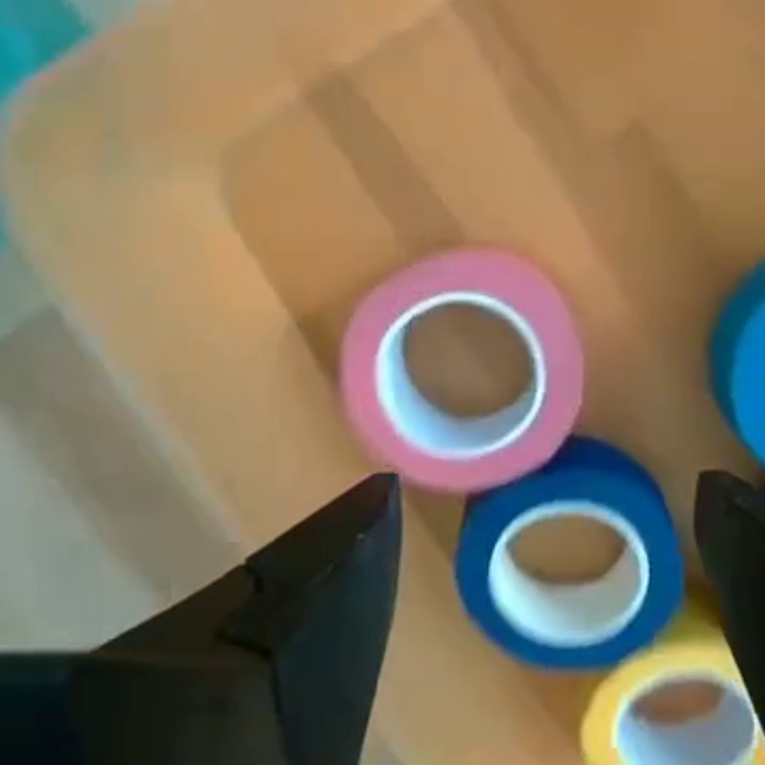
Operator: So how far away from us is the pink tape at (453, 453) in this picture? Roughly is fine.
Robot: 18 centimetres
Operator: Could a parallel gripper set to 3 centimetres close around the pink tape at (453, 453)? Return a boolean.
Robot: False
